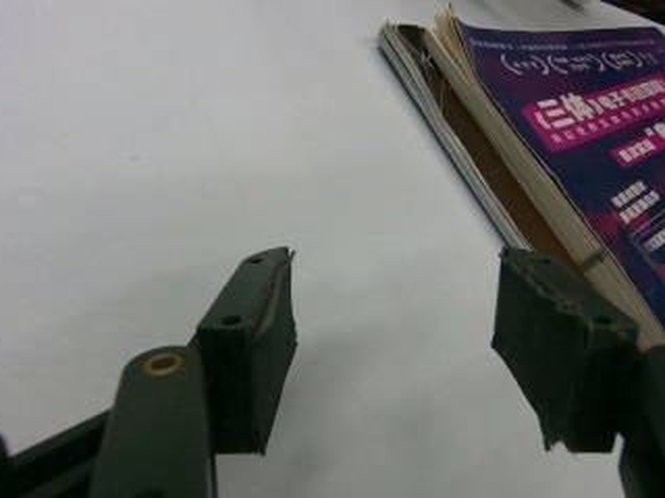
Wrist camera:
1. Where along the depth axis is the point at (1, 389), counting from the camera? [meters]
0.108m
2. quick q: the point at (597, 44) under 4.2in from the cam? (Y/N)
N
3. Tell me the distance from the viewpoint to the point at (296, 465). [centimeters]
11.1cm
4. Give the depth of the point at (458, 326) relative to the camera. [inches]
5.7in
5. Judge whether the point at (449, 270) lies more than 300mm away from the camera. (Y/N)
N
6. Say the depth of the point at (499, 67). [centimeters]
19.6cm
